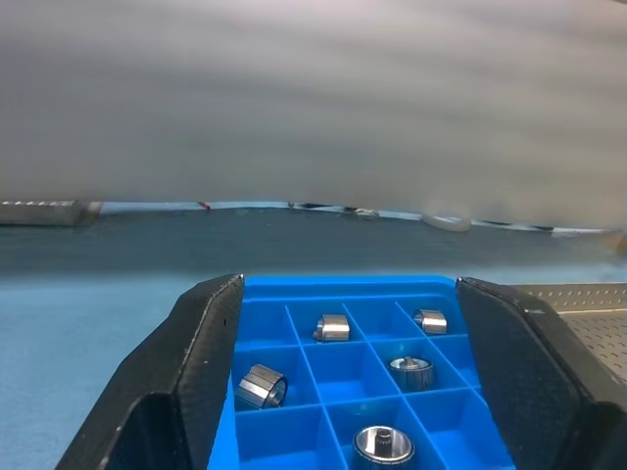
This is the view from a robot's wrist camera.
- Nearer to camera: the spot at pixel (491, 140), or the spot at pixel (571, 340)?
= spot at pixel (571, 340)
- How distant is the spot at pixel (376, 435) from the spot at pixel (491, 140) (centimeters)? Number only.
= 62.3
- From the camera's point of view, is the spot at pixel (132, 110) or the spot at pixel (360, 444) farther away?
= spot at pixel (132, 110)
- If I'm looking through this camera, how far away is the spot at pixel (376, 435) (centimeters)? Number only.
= 22.2
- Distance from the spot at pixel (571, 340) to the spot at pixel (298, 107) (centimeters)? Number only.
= 57.8
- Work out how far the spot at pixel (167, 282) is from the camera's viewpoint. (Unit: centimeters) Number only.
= 40.4
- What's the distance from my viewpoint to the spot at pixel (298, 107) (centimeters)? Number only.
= 60.1
